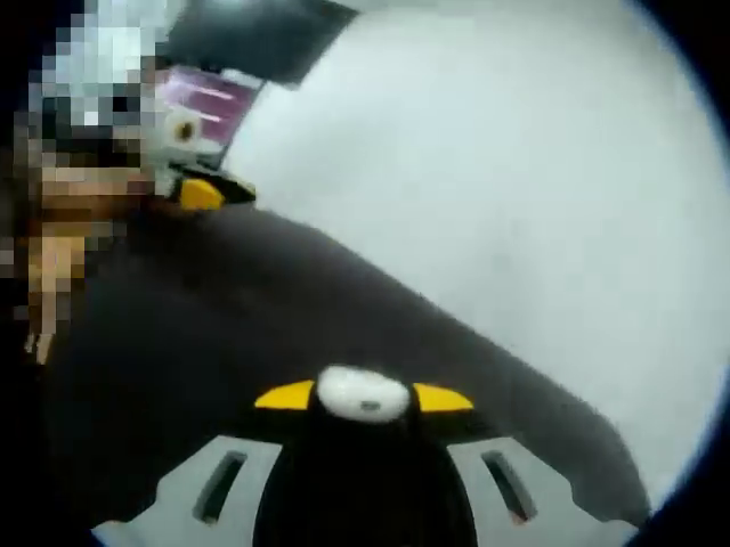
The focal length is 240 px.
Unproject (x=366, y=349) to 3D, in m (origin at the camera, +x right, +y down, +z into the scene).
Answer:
(0.002, 0.071, 0.225)

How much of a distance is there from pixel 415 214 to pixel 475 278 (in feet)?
0.851

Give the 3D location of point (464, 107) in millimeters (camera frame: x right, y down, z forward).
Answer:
(336, -561, 611)

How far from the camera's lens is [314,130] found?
1026mm

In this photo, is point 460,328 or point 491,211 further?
point 491,211

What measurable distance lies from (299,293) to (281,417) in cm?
20.9

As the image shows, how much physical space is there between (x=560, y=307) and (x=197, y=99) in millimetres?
1185

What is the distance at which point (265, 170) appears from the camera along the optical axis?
1248mm

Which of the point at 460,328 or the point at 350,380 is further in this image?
the point at 460,328

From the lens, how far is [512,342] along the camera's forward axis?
503mm

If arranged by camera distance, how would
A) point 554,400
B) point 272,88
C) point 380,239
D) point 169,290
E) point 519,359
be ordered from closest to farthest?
point 169,290 < point 554,400 < point 519,359 < point 380,239 < point 272,88

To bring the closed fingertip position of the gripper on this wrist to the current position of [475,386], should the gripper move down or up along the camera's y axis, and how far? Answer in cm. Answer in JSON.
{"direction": "down", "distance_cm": 7.6}

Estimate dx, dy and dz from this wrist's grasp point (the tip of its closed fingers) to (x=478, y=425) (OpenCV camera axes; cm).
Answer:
(2.9, -0.3, -6.2)

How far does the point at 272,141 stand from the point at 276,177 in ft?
1.090

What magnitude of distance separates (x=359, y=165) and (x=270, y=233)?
1.676 ft

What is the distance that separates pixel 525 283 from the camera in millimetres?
499

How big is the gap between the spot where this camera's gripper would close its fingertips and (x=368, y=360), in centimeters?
8.2

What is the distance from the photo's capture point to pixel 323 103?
1024 mm

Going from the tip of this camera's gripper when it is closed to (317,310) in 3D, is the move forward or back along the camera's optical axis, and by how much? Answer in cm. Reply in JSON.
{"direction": "forward", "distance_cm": 12.8}

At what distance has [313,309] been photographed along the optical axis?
9.99 inches

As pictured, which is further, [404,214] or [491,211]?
[404,214]

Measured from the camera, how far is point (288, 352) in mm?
164

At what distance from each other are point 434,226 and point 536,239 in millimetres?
293

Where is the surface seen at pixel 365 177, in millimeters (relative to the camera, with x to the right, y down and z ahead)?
(5, -353, 817)

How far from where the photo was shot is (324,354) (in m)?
0.183

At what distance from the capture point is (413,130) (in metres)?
0.718

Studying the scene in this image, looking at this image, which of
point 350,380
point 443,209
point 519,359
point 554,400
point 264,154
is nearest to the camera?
point 350,380
